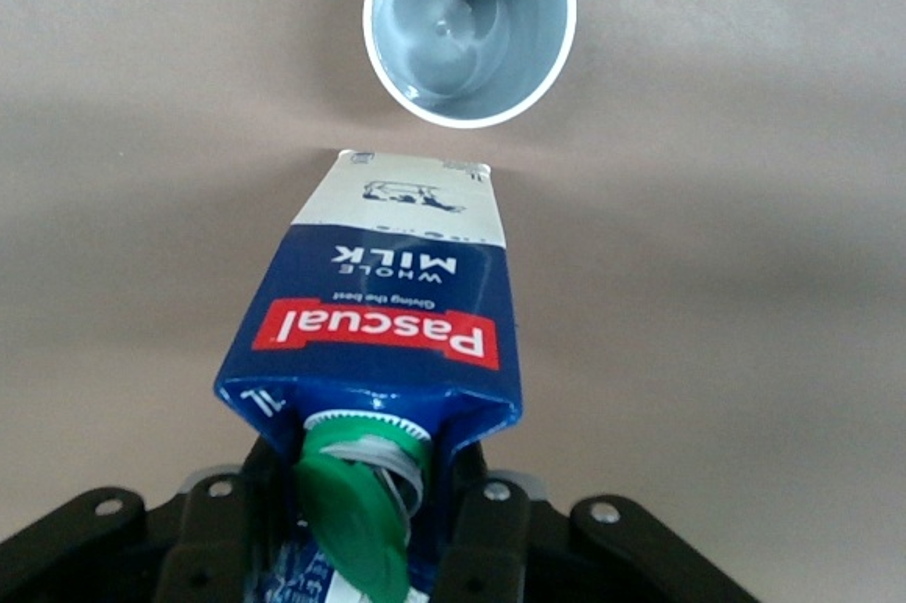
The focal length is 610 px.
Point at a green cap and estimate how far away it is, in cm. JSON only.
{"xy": [355, 520], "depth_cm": 12.2}
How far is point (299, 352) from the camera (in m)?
0.132
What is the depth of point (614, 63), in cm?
33.0
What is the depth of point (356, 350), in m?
0.133
